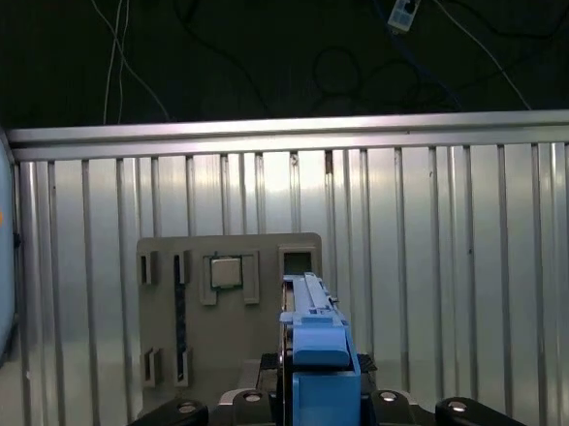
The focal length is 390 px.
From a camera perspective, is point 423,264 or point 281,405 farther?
point 423,264

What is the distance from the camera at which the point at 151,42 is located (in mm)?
1290

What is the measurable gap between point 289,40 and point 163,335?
3.685 feet

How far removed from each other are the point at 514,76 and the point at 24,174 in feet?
4.728

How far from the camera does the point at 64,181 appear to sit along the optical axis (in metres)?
0.444

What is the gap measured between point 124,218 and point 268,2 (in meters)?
1.104

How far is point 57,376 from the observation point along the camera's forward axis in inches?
17.27

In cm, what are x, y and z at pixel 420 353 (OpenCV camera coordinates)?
(15.7, 16.4, 43.8)

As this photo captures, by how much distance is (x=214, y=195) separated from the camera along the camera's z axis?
1.456 ft

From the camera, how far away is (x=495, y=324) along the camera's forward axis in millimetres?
439

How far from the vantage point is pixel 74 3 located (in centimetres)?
129.8

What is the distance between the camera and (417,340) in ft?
1.438

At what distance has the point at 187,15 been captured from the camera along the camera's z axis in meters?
1.288

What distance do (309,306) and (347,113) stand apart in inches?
47.04

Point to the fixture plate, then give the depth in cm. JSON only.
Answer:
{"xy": [166, 318], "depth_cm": 43.0}

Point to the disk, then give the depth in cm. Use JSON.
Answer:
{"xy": [311, 297], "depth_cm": 18.4}

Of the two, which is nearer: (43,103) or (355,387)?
(355,387)

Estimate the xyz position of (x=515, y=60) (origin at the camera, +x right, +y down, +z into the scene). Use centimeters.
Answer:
(78.4, -51.9, 130.0)

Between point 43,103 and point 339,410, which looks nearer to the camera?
point 339,410

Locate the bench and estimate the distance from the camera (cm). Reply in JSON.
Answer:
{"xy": [464, 279], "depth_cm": 44.1}
